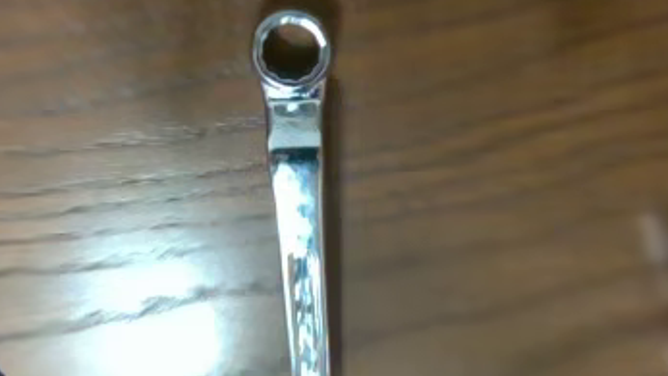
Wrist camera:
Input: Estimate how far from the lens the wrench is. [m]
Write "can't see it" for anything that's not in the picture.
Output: 0.140 meters, roughly.
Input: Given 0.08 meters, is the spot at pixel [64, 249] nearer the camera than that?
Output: no
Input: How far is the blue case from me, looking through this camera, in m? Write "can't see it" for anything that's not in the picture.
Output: can't see it
